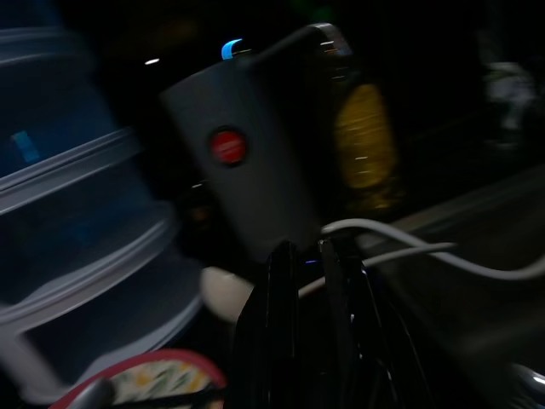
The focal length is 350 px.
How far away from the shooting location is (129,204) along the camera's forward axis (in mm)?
456

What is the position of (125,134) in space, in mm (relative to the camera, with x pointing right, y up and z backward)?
(-157, 73, -355)

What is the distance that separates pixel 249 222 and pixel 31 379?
0.26 m

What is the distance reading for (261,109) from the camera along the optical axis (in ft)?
1.22

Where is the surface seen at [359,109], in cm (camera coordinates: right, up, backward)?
(10.5, 12.1, -43.9)

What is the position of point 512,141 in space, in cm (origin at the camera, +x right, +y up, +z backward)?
(32.1, 8.7, -46.8)

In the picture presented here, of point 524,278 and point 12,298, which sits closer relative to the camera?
point 12,298

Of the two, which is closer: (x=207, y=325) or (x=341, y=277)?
(x=341, y=277)

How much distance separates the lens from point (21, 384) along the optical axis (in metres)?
0.33

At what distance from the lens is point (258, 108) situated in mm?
369

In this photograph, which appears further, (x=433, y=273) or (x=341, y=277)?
(x=433, y=273)

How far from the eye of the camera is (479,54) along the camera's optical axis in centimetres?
46.1

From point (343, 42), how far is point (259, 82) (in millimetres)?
109

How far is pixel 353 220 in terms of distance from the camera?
440 millimetres

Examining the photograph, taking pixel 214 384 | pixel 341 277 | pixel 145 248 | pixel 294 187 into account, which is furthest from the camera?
pixel 294 187

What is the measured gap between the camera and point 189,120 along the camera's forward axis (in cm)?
36.9

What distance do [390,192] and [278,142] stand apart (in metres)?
0.18

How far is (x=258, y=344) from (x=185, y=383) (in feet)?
0.82

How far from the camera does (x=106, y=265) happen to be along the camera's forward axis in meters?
0.32

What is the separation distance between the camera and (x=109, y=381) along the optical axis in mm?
311

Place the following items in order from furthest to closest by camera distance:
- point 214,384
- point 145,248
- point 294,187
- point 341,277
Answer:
point 294,187 > point 145,248 > point 214,384 > point 341,277

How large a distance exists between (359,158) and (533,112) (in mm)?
214

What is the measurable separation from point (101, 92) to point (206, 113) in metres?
0.16
